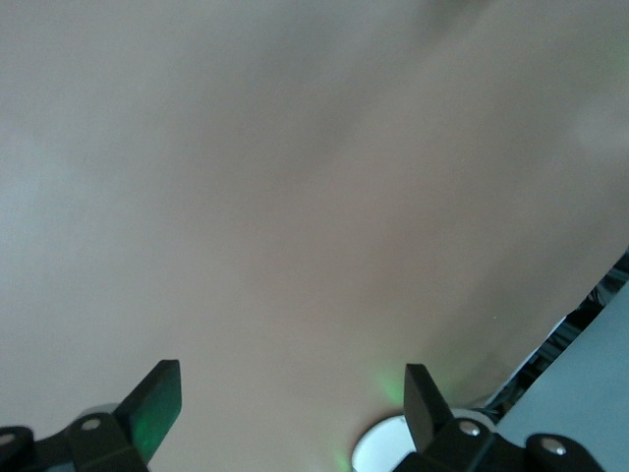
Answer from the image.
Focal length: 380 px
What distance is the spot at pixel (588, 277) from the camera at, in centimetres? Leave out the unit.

78.4

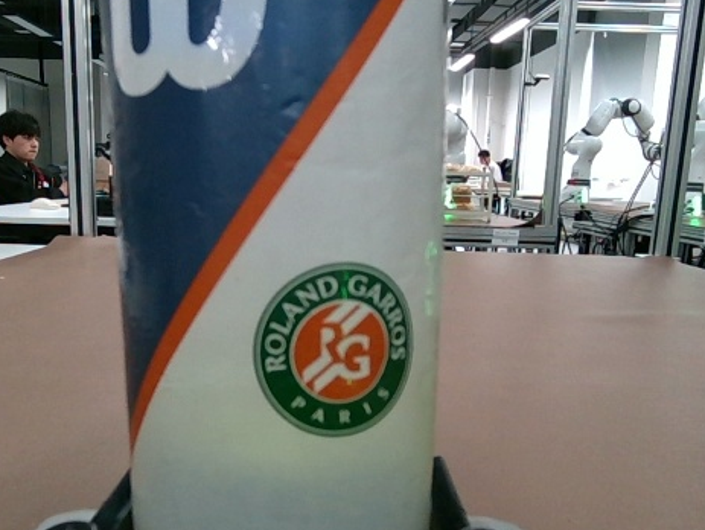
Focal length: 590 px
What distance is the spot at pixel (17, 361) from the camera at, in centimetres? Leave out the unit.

44.5

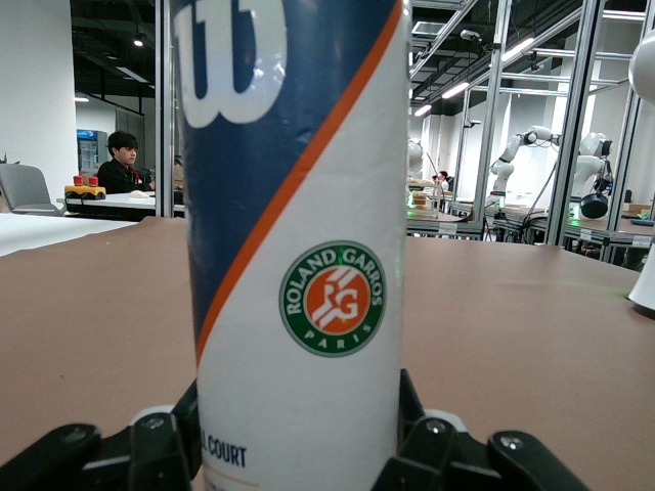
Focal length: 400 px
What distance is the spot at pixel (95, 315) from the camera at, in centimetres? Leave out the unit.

40.3

